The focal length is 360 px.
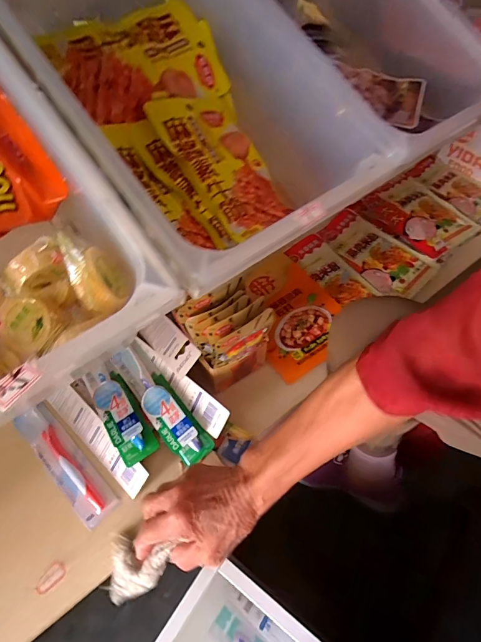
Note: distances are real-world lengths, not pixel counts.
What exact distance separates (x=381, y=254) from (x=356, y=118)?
36.5 cm

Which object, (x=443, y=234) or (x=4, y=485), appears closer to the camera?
(x=4, y=485)

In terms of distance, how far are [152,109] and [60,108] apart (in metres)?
0.098

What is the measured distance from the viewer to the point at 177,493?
1.061 ft

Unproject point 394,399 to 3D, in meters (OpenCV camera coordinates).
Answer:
(0.117, 0.060, 0.271)

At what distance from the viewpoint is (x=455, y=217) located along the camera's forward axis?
662mm

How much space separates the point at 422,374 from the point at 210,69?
0.356 m

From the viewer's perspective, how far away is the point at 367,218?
65.4cm

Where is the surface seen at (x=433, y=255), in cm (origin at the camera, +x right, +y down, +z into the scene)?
(33.2, -11.3, 61.2)

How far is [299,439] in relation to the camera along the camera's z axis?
31.0 centimetres

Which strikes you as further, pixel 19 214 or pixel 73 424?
pixel 73 424

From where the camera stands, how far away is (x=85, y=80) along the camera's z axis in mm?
306

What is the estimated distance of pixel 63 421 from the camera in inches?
17.64

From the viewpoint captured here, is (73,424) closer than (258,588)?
No

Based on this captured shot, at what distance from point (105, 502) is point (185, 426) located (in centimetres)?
12.2

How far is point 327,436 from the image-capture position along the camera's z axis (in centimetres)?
29.9

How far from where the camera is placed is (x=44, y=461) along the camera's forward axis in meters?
0.425

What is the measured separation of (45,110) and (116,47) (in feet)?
0.430

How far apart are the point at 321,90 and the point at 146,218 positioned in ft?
0.611

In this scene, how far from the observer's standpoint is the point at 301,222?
0.248 metres

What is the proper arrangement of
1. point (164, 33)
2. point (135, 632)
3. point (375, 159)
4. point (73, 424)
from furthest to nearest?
1. point (135, 632)
2. point (73, 424)
3. point (164, 33)
4. point (375, 159)

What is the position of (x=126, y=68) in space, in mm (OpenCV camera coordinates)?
(-104, -231, 326)

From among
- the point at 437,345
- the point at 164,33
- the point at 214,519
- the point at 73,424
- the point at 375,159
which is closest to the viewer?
the point at 437,345
